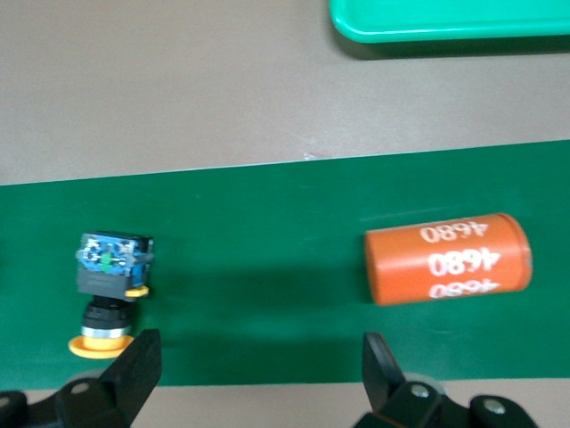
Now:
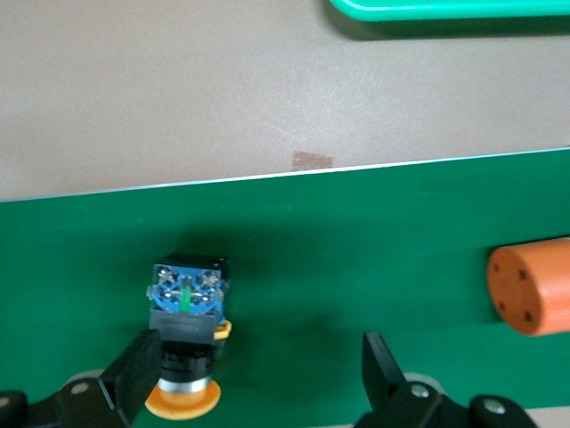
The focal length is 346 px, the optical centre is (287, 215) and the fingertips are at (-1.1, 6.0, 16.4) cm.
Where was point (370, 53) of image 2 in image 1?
[372, 70]
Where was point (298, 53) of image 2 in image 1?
[310, 70]
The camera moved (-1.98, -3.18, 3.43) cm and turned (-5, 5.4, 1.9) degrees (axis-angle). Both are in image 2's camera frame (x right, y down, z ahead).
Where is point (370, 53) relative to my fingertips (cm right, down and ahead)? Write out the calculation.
Match in image 1: (372, 70)
Lens distortion: small
Corrected for the turn = (372, 70) rotated by (5, -5.4, -1.9) degrees = (335, 34)
Disparity in x = 335 - 370 = -35 px
Pixels from centre = 335 - 287 = 48 px
Depth = (focal length · move right - pixels from centre · move ahead) / disparity = (346 · (-1.98) - 48 · 3.43) / (-35) = (-685.08 - 164.64) / (-35) = -849.72 / (-35) = 24.3 cm
Right of the camera = (x - centre x) · depth / focal length = (370 - 287) · 24.3 / 346 = 5.8 cm
Down from the camera = (y - centre y) · depth / focal length = (53 - 215) · 24.3 / 346 = -11.4 cm
Offset = (right, down, depth) - fingertips = (5.8, -11.4, 24.3) - (-1.1, 6.0, 16.4) = (6.9, -17.4, 7.9) cm
If I closed now, would that point be between the fingertips? no
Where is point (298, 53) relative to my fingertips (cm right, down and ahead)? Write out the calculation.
Match in image 1: (310, 70)
Lens distortion: small
Corrected for the turn = (310, 70) rotated by (5, -5.4, -1.9) degrees = (272, 33)
Disparity in x = 272 - 298 = -26 px
Pixels from centre = 272 - 287 = -15 px
Depth = (focal length · move right - pixels from centre · move ahead) / disparity = (346 · (-1.98) - (-15) · 3.43) / (-26) = (-685.08 - (-51.45)) / (-26) = -633.63 / (-26) = 24.4 cm
Right of the camera = (x - centre x) · depth / focal length = (298 - 287) · 24.4 / 346 = 0.8 cm
Down from the camera = (y - centre y) · depth / focal length = (53 - 215) · 24.4 / 346 = -11.4 cm
Offset = (right, down, depth) - fingertips = (0.8, -11.4, 24.4) - (-1.1, 6.0, 16.4) = (1.9, -17.4, 8.0) cm
If I closed now, would that point be between the fingertips? no
